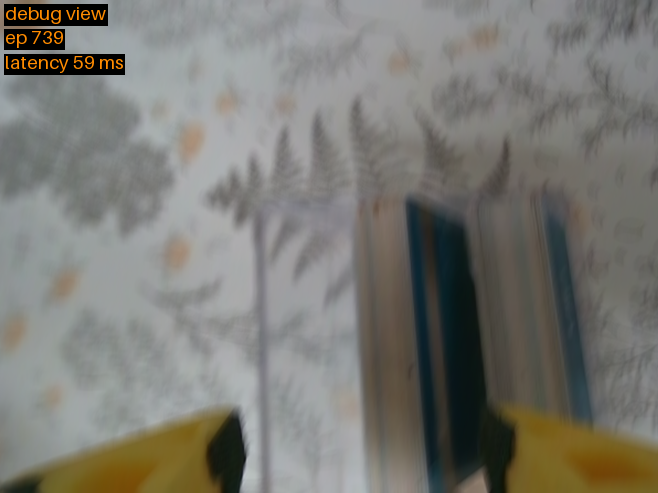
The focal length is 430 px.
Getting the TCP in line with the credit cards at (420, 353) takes 0.016 metres to the right and 0.000 metres up.
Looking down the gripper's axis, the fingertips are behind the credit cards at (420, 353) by 0.027 metres.
